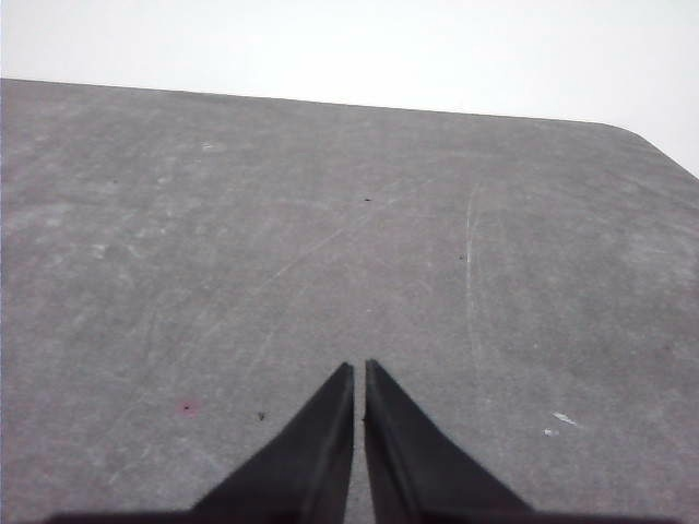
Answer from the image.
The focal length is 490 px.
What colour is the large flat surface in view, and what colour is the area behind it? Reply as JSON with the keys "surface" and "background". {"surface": "grey", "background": "white"}
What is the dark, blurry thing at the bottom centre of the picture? It looks like the two pointed fingers of the gripper.
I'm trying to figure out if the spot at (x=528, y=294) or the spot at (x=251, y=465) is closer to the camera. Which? spot at (x=251, y=465)
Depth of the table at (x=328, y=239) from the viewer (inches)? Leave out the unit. 15.5
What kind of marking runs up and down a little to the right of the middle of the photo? A thin, pale line like a scratch
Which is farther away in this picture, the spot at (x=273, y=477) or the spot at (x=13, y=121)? spot at (x=13, y=121)
